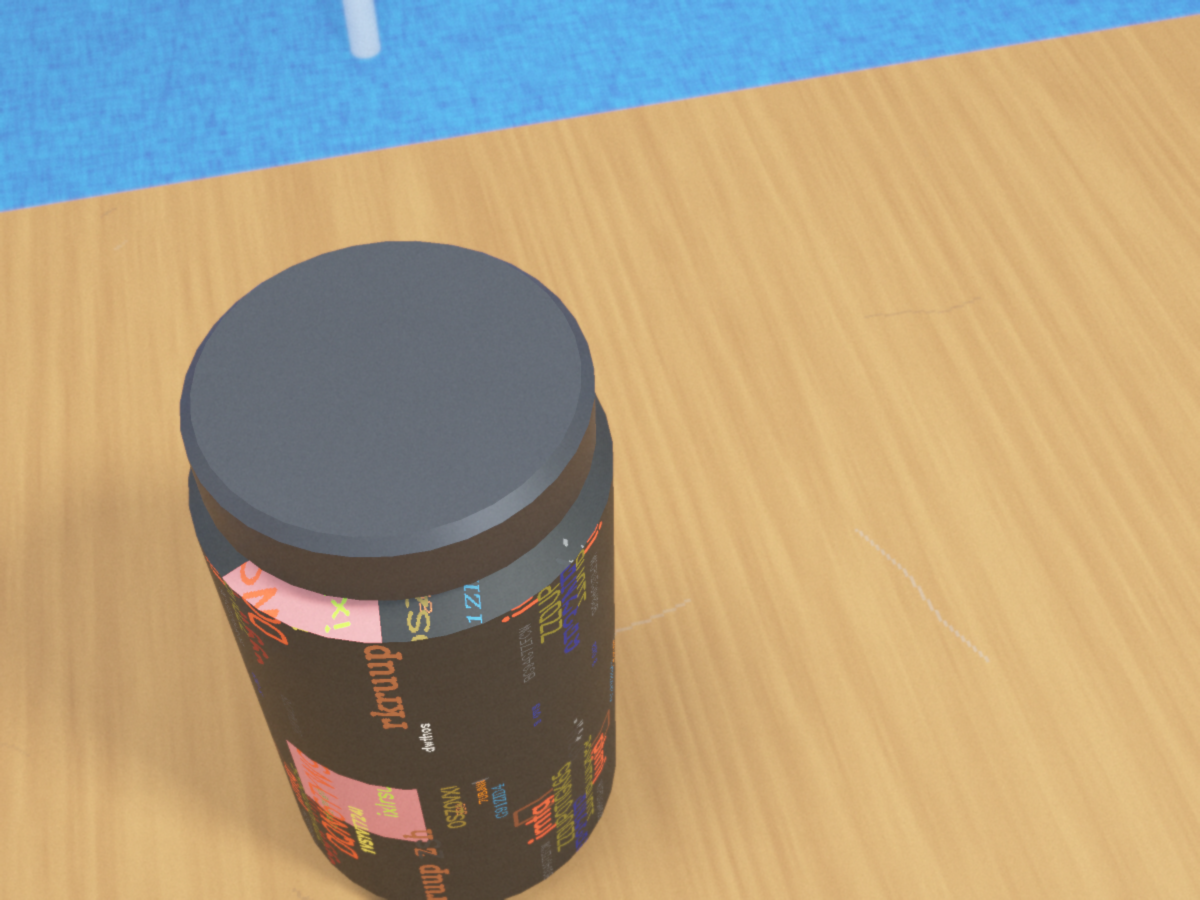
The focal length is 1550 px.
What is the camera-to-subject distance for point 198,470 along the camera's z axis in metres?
0.221

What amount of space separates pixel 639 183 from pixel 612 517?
8.26 inches

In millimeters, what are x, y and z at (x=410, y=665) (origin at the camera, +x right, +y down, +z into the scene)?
(-28, 32, 230)

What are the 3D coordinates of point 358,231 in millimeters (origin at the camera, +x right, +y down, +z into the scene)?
(-67, -61, 431)

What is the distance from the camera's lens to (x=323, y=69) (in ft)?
4.849

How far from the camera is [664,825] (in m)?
0.320

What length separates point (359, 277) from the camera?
24.2 cm

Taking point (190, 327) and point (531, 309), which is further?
point (190, 327)

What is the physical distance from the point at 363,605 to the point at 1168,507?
223 mm

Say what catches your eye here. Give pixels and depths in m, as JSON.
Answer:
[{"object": "jar", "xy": [416, 559], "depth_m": 0.214}]

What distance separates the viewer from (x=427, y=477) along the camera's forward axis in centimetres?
21.8

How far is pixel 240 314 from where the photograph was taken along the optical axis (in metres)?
0.238

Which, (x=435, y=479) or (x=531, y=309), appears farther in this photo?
(x=531, y=309)

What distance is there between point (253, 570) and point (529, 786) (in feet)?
0.237

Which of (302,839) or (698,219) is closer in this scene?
(302,839)

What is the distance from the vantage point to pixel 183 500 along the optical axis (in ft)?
1.226

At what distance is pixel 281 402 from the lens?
0.227 m

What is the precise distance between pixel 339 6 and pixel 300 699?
4.577 feet
